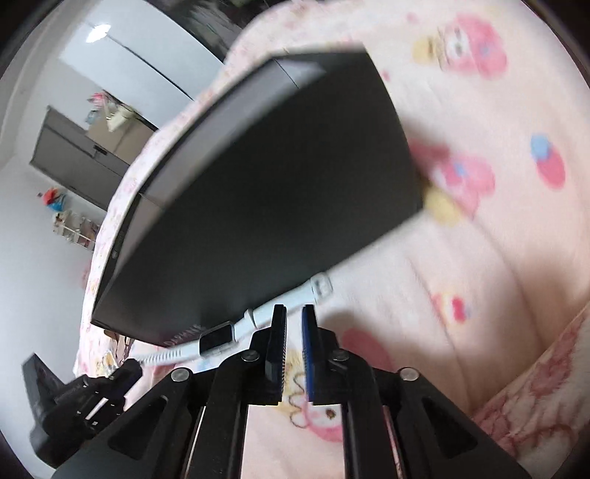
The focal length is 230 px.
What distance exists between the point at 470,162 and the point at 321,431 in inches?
8.95

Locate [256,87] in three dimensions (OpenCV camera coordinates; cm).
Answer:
(-5.5, -24.2, 26.8)

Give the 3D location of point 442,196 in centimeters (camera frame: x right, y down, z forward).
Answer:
(11.1, -4.2, 14.1)

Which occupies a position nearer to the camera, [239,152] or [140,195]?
[239,152]

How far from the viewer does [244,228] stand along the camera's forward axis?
0.122 metres

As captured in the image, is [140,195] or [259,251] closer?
[259,251]

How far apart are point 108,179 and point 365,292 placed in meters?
3.111

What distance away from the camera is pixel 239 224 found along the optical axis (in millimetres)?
118

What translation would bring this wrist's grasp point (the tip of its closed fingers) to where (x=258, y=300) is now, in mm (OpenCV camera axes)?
(-31, 4, 57)

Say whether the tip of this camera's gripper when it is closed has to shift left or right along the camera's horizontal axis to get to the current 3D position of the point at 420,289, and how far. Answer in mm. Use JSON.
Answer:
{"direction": "right", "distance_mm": 83}

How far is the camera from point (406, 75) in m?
0.170

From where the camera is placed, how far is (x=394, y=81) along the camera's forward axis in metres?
0.185

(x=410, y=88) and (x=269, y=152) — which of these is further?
(x=410, y=88)

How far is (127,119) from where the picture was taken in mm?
1317

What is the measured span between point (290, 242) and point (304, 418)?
5.17 inches

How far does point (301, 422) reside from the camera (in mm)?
138

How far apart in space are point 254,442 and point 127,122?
2270mm

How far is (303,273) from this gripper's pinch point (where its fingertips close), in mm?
48

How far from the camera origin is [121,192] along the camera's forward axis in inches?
40.75

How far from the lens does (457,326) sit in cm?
11.1

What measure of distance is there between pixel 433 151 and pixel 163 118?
6.866ft

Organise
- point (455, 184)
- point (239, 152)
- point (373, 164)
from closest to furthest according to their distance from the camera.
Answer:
1. point (239, 152)
2. point (373, 164)
3. point (455, 184)

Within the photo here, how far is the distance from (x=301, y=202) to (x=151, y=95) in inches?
80.88

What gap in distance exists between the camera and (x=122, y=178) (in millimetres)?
2091

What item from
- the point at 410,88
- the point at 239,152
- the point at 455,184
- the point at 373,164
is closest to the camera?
the point at 239,152

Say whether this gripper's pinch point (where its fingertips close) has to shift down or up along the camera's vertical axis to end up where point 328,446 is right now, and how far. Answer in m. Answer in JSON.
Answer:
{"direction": "down", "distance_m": 0.103}

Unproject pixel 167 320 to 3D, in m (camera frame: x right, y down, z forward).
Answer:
(-0.116, 0.062, 0.180)
